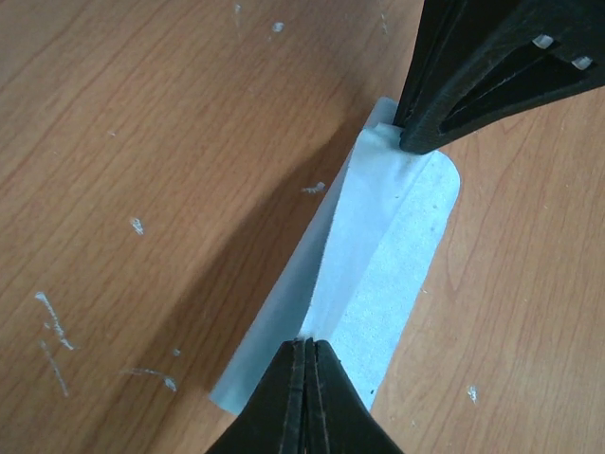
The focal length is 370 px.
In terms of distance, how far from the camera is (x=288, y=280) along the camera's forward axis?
5.30 inches

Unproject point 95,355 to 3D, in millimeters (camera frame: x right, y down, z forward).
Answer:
(-65, 41, 115)

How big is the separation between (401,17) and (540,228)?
13.1 cm

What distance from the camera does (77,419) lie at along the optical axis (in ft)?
0.36

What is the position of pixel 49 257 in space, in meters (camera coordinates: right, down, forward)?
(-0.080, 0.010, 0.115)

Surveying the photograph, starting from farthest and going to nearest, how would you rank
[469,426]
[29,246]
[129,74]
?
[469,426], [129,74], [29,246]

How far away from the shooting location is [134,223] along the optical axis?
126 millimetres

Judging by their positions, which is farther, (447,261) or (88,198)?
(447,261)

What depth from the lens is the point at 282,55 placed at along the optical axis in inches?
6.23

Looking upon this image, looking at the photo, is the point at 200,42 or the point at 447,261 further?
the point at 447,261

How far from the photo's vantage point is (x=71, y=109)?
0.12m

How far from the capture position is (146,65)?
0.449 ft

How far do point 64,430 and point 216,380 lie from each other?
4.6 cm

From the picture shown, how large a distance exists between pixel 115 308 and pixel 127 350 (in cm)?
1.4

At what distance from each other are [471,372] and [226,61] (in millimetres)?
170

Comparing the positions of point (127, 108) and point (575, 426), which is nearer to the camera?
point (127, 108)

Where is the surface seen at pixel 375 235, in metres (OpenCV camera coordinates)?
(0.030, 0.004, 0.154)

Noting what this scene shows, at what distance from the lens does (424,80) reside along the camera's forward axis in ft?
0.44

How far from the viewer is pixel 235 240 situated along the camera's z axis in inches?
5.40

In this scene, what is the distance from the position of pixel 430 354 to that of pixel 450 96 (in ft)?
0.34

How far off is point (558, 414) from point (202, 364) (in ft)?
0.56

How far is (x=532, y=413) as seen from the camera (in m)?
0.17

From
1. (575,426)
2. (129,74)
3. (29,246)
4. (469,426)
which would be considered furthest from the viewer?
(575,426)
